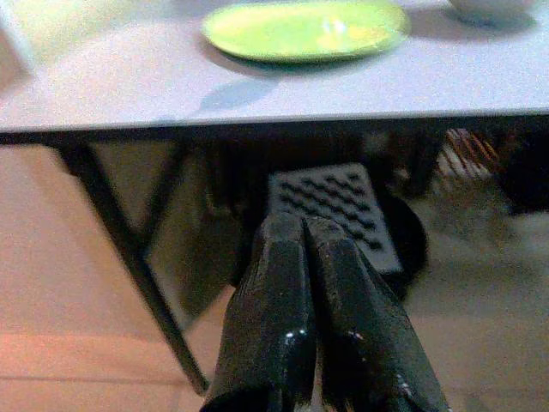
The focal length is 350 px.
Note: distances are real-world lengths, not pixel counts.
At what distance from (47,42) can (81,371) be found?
0.76 m

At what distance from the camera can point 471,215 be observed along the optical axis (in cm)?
111.4

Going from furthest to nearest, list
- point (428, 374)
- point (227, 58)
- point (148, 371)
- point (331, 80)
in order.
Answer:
point (148, 371)
point (227, 58)
point (331, 80)
point (428, 374)

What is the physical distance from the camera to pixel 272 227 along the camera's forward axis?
0.272 feet

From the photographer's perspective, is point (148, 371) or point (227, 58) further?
point (148, 371)

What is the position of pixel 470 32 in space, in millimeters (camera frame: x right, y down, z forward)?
(209, -176, 356)

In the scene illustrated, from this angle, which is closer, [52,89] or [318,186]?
[52,89]

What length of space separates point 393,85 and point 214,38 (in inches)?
7.51

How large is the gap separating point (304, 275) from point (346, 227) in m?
0.77

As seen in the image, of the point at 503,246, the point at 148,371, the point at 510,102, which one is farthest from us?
the point at 503,246

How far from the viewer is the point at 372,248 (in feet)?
2.47

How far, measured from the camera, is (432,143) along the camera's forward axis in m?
1.20

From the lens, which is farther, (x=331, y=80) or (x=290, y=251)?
(x=331, y=80)

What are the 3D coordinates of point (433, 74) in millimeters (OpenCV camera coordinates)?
(138, -107, 289)

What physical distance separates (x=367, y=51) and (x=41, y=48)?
1.325 feet

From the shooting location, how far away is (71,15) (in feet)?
1.59

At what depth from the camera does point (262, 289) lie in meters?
0.06

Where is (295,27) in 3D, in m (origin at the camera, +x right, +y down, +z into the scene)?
(0.027, -0.195, 0.386)

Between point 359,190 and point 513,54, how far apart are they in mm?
623

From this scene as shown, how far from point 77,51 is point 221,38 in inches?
7.13

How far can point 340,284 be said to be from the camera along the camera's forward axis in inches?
2.56

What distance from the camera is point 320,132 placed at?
0.842ft

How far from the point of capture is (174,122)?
0.840 ft
